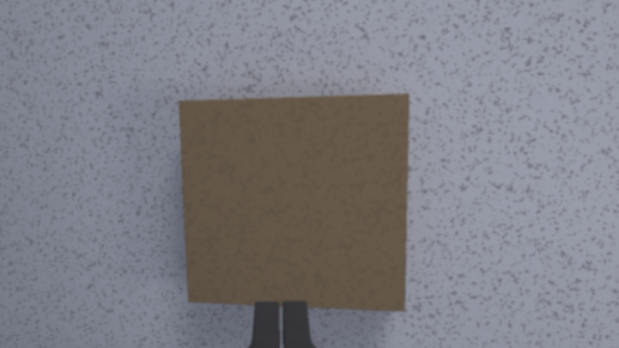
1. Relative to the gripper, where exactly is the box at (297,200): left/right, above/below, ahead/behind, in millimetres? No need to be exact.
right by 11 mm; up by 8 mm; forward by 89 mm
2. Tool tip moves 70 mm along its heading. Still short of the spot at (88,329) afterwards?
yes
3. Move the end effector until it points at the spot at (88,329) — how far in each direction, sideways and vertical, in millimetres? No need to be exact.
left by 146 mm; down by 111 mm
